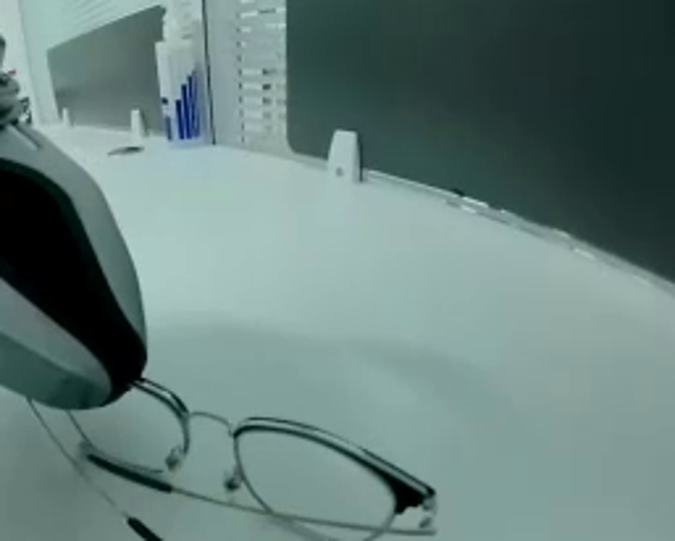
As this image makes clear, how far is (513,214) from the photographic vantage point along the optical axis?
39.9 cm

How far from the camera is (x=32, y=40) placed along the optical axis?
3.512 feet

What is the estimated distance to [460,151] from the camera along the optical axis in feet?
1.360

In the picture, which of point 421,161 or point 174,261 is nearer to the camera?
point 174,261

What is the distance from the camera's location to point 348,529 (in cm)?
12.8

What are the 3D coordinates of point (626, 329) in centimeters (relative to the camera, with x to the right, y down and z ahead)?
(21.2, 3.3, 25.8)

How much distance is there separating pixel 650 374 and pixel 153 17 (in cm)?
85.3

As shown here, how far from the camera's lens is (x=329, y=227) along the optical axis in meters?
0.374

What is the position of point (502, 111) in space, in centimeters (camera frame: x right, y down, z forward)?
(15.7, -15.5, 37.2)

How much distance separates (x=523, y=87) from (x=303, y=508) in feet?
1.267

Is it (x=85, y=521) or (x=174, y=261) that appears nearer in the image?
(x=85, y=521)

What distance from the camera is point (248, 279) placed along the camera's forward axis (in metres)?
0.287

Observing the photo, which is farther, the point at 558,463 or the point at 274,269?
the point at 274,269

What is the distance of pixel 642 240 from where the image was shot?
31.9 cm

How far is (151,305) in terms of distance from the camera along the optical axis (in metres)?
0.255

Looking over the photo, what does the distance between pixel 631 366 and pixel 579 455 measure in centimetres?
9.9

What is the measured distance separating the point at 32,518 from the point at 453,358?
225 millimetres
